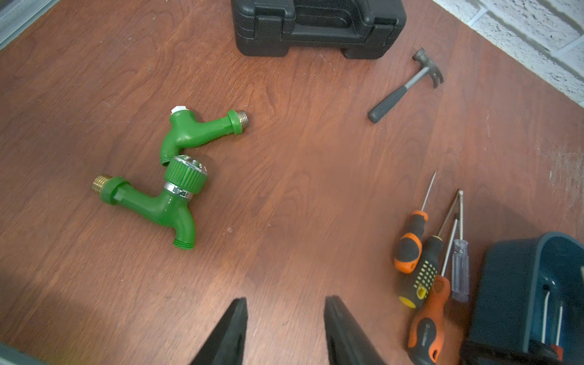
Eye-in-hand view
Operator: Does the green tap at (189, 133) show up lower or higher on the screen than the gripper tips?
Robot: higher
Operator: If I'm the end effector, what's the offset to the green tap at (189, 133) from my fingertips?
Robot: left 11.1 centimetres, up 3.2 centimetres, forward 16.6 centimetres
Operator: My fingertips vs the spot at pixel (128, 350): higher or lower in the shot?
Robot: higher
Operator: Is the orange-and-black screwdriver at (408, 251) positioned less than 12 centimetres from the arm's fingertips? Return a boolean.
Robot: false
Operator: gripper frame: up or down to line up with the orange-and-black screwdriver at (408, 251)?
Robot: down
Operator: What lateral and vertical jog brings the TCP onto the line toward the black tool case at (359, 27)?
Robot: right 9.7 centimetres, up 14.1 centimetres
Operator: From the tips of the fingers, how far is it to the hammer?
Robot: ~30.3 centimetres
